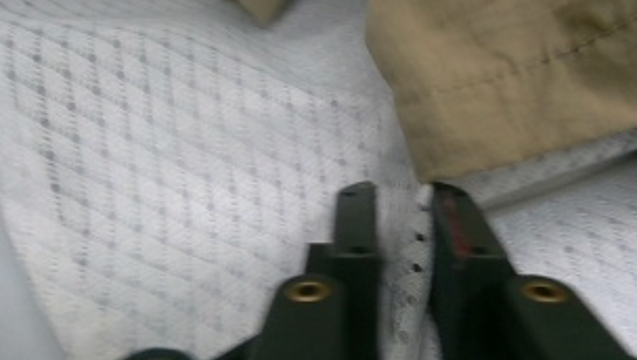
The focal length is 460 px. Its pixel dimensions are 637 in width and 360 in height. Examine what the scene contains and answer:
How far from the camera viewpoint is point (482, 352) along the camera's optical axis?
73 millimetres

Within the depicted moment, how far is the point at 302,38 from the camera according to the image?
6.43 inches

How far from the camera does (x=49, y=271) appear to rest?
3.87 inches

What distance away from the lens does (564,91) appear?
9.1cm

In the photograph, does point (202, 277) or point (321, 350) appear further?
point (202, 277)

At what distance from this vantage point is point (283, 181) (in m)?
0.12

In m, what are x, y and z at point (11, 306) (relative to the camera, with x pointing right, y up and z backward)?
(-0.075, -0.031, -0.115)

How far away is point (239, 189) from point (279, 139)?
0.77 inches

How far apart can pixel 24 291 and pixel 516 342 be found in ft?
0.37

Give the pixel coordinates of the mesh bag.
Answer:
[172,153]

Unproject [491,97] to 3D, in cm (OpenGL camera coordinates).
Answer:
(3.7, 1.8, -9.5)

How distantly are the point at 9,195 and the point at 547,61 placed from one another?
0.12 metres

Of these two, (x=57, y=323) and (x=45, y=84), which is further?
(x=45, y=84)

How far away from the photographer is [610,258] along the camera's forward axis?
0.337 ft

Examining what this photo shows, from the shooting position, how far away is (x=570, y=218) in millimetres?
111

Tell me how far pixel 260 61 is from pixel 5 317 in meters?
0.10

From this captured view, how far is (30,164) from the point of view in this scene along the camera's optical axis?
0.363 ft

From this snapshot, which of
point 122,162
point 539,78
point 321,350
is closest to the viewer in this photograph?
point 321,350
